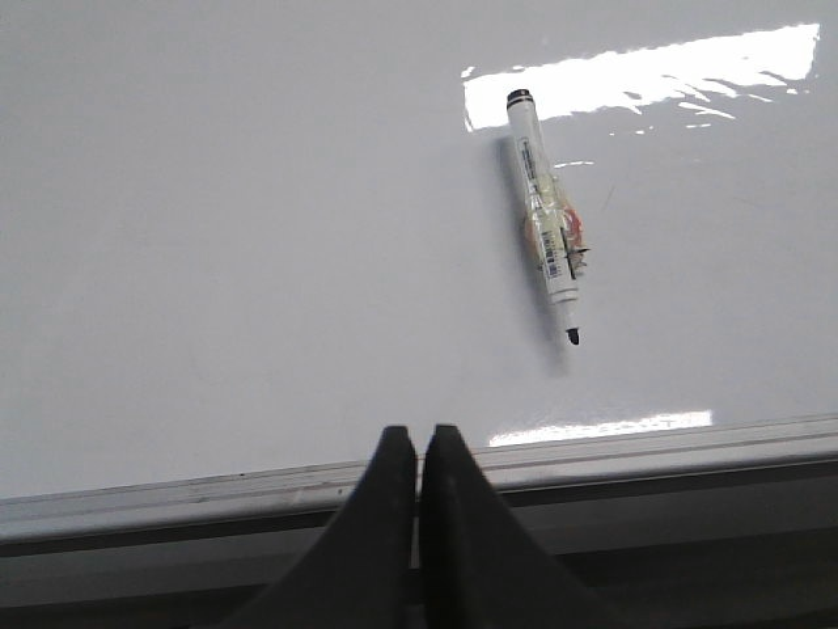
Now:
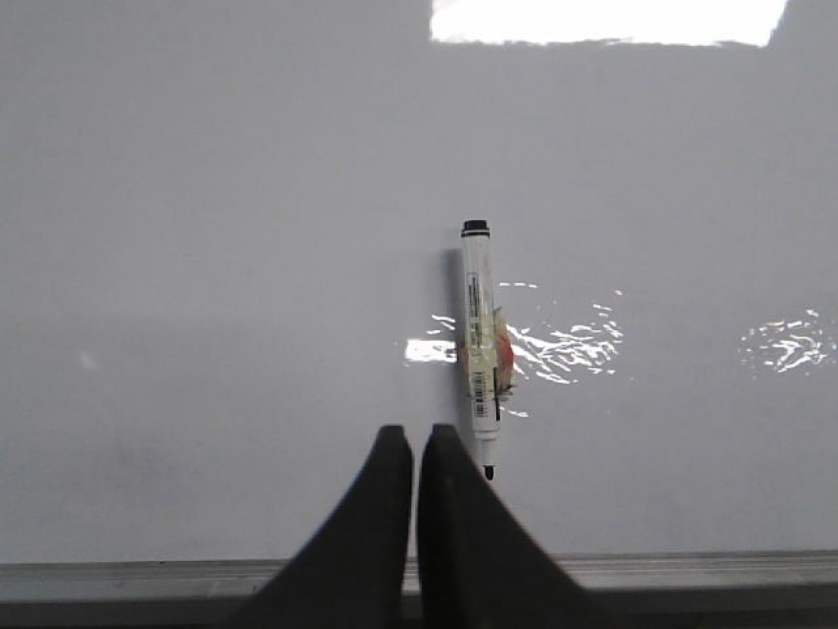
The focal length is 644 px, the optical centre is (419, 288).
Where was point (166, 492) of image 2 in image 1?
[242, 401]
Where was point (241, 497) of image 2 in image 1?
[318, 399]
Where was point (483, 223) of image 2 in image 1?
[526, 91]
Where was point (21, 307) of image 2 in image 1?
[95, 241]
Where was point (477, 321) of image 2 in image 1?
[535, 183]
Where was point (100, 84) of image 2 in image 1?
[157, 44]
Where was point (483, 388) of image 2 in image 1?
[553, 247]
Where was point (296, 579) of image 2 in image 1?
on the gripper
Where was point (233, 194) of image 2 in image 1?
[283, 117]
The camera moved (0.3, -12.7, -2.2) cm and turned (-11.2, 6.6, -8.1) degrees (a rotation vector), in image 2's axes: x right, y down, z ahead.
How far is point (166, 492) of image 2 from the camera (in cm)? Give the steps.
In image 1: (242, 401)
Lens distortion: small
With the camera's turn undone = (242, 401) rotated by (11.2, -6.6, 8.1) degrees = (156, 244)
Disparity in y = 244 - 492 = -248 px
Pixels from centre = 244 - 288 = -44 px
Depth = (focal length * move down - pixels from centre * move ahead) / disparity = (644 * (-12.7) - (-44) * (-2.2)) / (-248) = (-8178.8 - 96.8) / (-248) = -8275.6 / (-248) = 33.4 cm
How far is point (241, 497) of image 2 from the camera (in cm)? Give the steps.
In image 1: (318, 399)
Lens distortion: small
With the camera's turn undone = (318, 399) rotated by (11.2, -6.6, 8.1) degrees = (236, 253)
Disparity in y = 253 - 497 = -244 px
Pixels from centre = 253 - 288 = -35 px
Depth = (focal length * move down - pixels from centre * move ahead) / disparity = (644 * (-12.7) - (-35) * (-2.2)) / (-244) = (-8178.8 - 77) / (-244) = -8255.8 / (-244) = 33.8 cm
